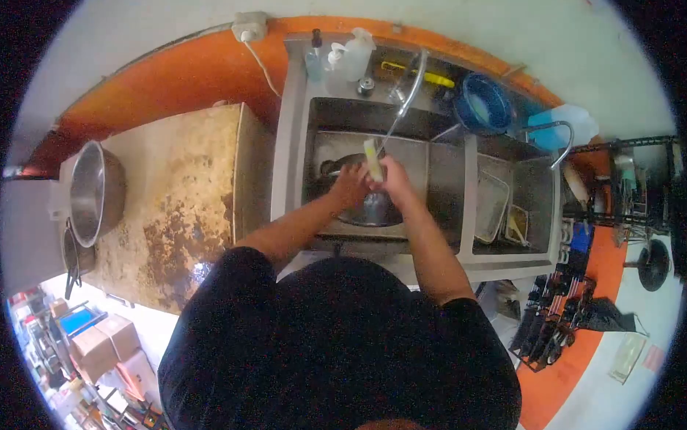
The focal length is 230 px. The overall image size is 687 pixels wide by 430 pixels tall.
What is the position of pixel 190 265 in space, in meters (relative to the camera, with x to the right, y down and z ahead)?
(-0.442, 0.140, 0.530)

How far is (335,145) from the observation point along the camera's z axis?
2.690ft

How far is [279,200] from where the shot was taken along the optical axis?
1.864 feet

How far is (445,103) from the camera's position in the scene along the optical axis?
595 millimetres

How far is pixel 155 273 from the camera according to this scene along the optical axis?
1.672ft

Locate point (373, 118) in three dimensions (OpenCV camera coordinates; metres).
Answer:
(0.096, -0.313, 0.683)

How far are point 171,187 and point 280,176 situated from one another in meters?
0.341

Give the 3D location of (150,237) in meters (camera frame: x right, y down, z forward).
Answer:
(-0.595, 0.061, 0.498)

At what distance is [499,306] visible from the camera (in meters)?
0.977

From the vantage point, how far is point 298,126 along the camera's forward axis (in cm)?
57.0

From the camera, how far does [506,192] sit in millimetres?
792

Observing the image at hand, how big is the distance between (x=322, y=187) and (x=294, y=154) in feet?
0.889

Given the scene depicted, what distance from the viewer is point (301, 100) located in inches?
22.12

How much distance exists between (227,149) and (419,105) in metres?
0.599

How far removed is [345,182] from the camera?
560 millimetres

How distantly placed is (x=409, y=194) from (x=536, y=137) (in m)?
0.678
